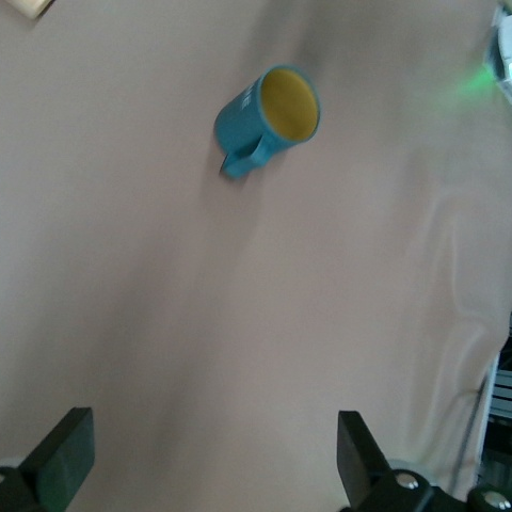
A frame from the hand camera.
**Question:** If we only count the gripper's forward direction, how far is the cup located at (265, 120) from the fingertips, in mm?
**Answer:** 256 mm.

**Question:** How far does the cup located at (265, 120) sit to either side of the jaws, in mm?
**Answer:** Right by 31 mm.

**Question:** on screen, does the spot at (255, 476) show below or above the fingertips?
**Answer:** Below.

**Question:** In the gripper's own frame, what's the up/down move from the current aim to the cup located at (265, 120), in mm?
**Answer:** Up by 178 mm.

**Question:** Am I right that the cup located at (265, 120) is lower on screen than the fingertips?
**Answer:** No.

